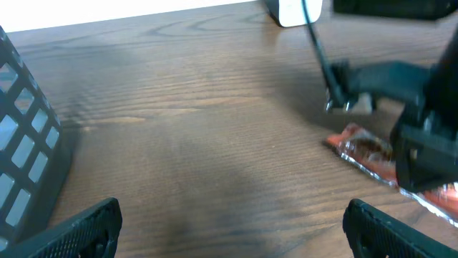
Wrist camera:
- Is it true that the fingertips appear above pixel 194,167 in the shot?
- no
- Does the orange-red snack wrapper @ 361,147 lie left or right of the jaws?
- right
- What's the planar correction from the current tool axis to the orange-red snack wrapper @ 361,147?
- right: 13.8 centimeters; down: 5.1 centimeters
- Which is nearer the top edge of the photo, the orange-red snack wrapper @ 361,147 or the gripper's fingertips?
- the orange-red snack wrapper @ 361,147
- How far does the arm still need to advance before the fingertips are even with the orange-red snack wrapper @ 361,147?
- 13.8 centimeters
